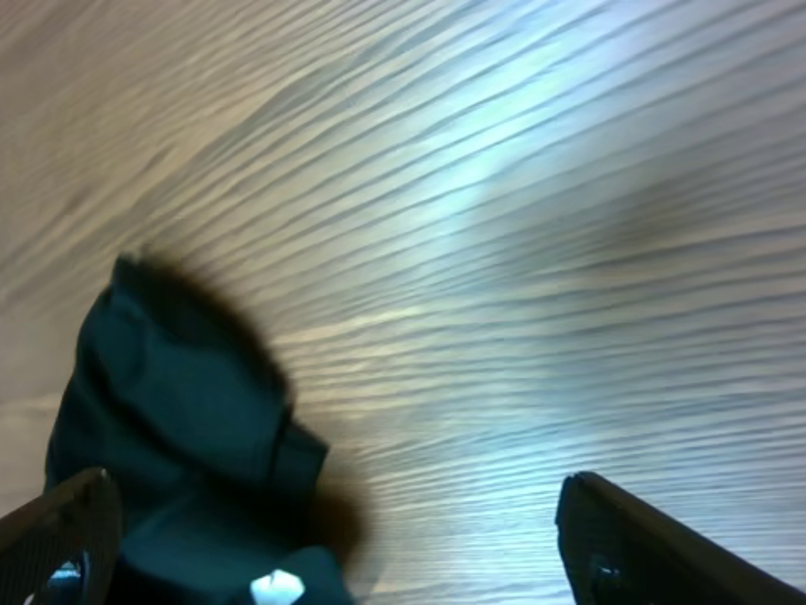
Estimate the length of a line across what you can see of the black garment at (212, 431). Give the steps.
Physical span ≈ 15.9 cm
Opposite edges: (54, 430), (308, 432)
Span in the image = √((308 − 54)² + (432 − 430)²) = 254 px
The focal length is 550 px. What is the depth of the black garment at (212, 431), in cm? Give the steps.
Depth = focal length × physical span / span in the image = 550 × 15.9 / 254 = 34.4 cm
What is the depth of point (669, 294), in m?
0.224
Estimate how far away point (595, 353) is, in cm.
24.2
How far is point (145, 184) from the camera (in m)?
0.311
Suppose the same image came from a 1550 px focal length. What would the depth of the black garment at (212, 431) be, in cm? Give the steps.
Depth = focal length × physical span / span in the image = 1550 × 15.9 / 254 = 97.0 cm
